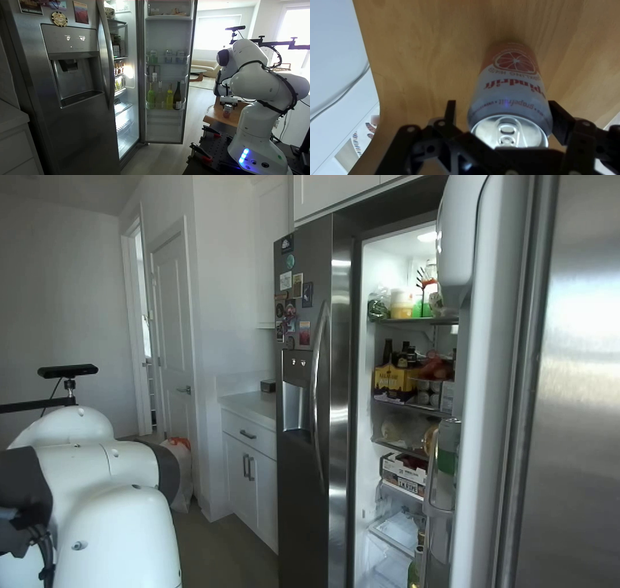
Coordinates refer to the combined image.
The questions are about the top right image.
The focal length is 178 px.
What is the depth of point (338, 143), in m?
0.564
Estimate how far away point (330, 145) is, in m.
0.535
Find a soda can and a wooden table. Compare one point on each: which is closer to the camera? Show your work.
Soda can: pixel (508, 97), depth: about 12.8 cm
Wooden table: pixel (426, 60), depth: about 24.4 cm
Compare the depths: 12.8 < 24.4
Answer: soda can
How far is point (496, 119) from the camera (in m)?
0.129
